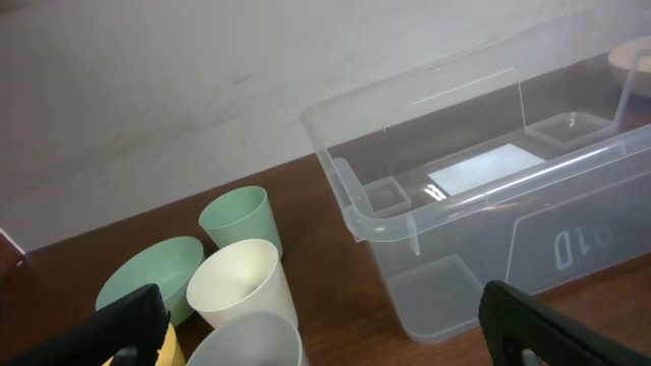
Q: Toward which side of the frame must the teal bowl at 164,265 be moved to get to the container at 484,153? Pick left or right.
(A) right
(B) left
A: (A)
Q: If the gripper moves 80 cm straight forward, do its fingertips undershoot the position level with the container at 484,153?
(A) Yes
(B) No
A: (B)
